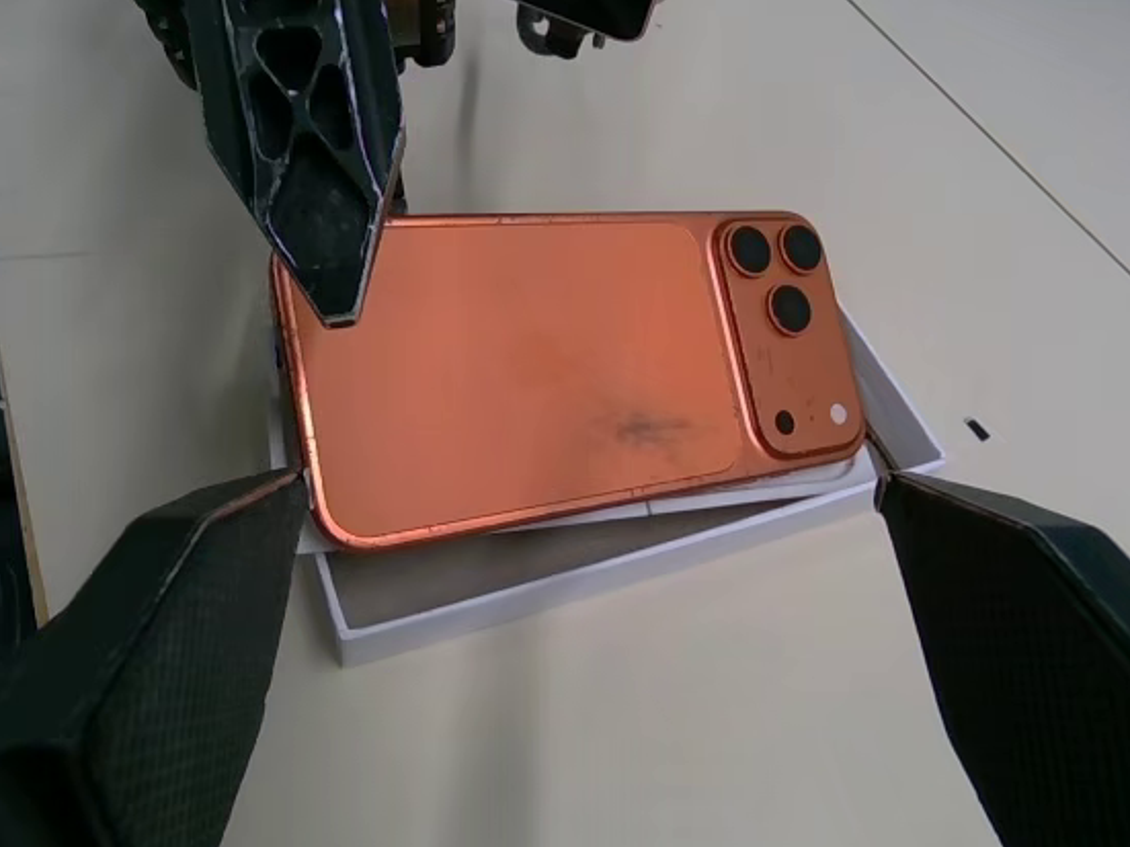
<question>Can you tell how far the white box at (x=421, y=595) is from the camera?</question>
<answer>Maybe 21.3 cm.</answer>
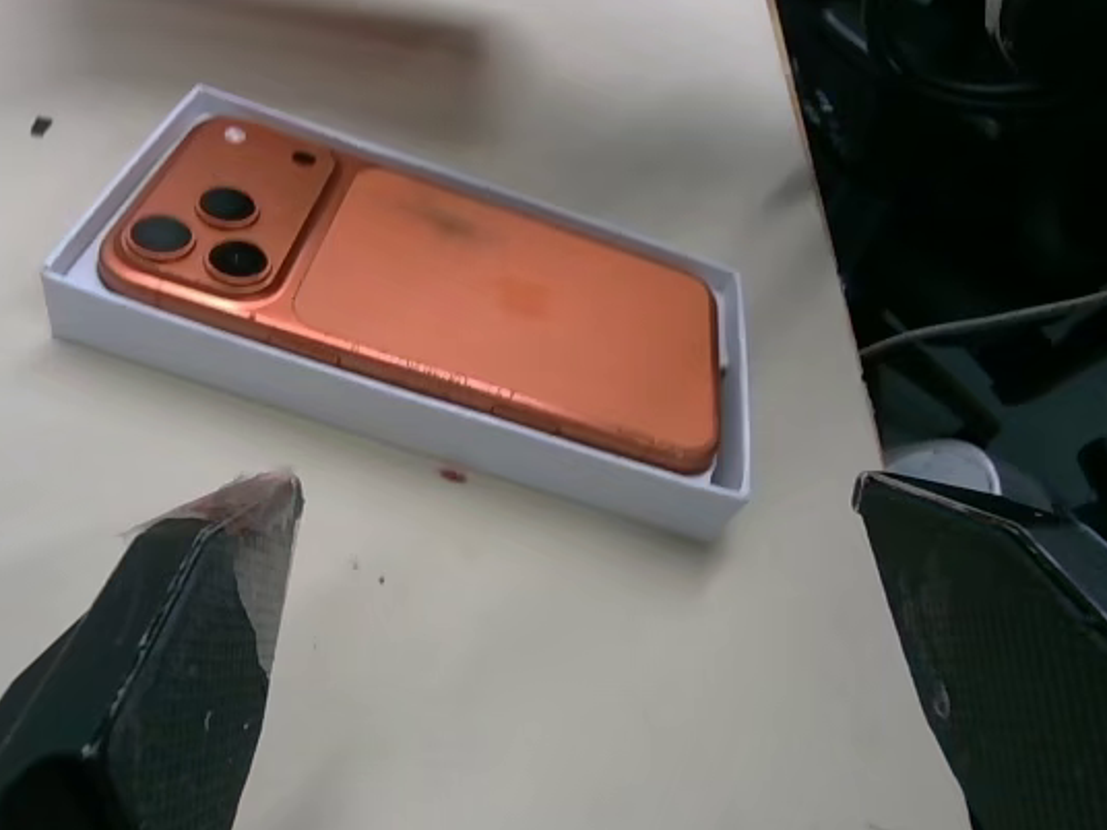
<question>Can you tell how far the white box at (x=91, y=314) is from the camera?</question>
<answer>Maybe 19.3 cm.</answer>
